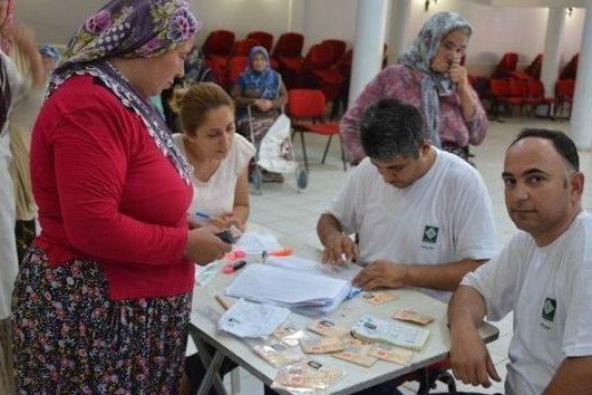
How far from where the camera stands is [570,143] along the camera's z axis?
1737mm

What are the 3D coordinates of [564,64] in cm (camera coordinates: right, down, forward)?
(637, -316, 1649)

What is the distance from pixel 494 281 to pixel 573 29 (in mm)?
16759

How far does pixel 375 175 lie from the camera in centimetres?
246

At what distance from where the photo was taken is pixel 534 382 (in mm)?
1720

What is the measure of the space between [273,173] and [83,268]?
5.48 m

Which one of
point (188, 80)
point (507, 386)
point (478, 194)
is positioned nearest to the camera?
point (507, 386)

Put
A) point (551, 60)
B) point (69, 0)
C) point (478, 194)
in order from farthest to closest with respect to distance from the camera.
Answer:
point (551, 60), point (69, 0), point (478, 194)

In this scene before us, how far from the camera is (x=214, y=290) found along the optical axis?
6.81 ft

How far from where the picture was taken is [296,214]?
595 centimetres

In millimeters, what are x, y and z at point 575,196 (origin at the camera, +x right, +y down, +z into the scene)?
(684, -1, 1707)

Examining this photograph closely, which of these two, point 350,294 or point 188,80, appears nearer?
point 350,294

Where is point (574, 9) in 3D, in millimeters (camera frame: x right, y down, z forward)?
(6671, -4496, 16618)

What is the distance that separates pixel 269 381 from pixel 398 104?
1010 millimetres

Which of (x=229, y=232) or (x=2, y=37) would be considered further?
(x=2, y=37)

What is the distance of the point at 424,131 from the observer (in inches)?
88.2

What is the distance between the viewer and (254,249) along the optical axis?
8.04ft

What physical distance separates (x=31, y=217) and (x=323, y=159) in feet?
18.6

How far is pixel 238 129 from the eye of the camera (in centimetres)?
699

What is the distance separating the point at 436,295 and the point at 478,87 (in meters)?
12.6

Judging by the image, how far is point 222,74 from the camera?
10.3 metres

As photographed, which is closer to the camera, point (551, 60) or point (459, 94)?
point (459, 94)

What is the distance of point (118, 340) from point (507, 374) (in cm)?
99
